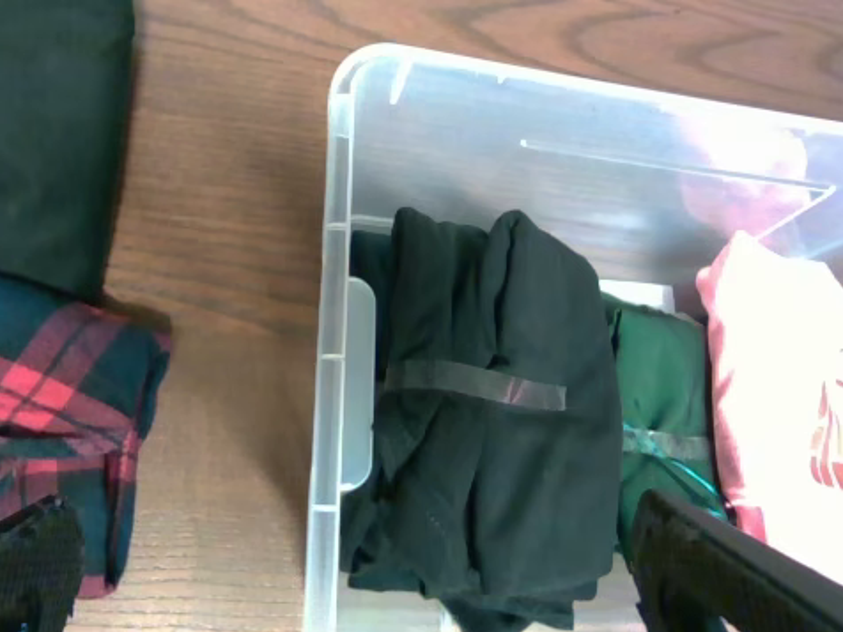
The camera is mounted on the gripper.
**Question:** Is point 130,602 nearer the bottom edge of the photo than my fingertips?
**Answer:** yes

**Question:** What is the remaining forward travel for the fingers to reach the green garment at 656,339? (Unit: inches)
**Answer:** 7.9 in

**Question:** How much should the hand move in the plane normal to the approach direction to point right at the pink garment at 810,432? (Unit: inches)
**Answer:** right: 9.7 in and down: 4.5 in

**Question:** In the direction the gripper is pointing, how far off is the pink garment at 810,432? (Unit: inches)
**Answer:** 6.8 in

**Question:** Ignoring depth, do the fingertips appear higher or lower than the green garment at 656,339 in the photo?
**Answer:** lower

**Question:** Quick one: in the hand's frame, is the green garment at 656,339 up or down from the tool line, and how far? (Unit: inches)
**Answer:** down: 2.8 in

